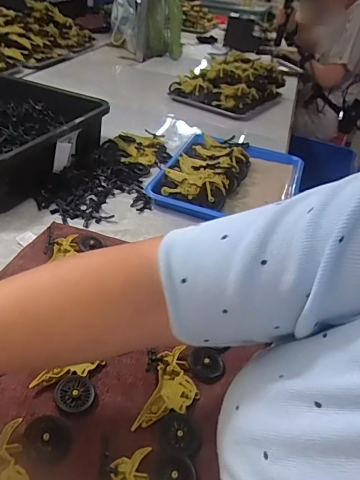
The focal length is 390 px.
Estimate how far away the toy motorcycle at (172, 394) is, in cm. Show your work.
Opposite edges: (131, 431), (220, 351)
Physical size ≈ 11.6 cm
Apparent size = √((220 - 131)² + (431 - 351)²) = 120 px
Depth = focal length · physical size / apparent size = 390 · 11.6 / 120 = 37.7 cm
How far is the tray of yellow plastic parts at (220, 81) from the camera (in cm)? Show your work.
Opposite edges: (178, 77), (280, 97)
Physical size ≈ 32.1 cm
Apparent size = √((280 - 178)² + (97 - 77)²) = 104 px
Depth = focal length · physical size / apparent size = 390 · 32.1 / 104 = 120.4 cm
